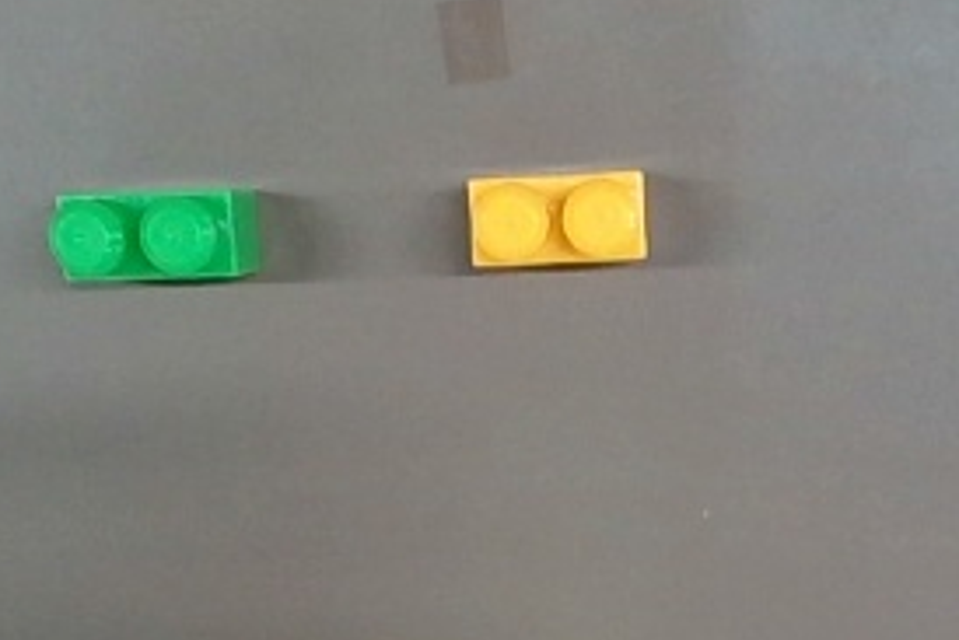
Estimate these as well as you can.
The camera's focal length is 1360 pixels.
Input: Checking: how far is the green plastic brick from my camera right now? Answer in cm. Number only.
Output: 47.3
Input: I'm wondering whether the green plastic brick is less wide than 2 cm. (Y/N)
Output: N.
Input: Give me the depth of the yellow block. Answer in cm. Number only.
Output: 47.1
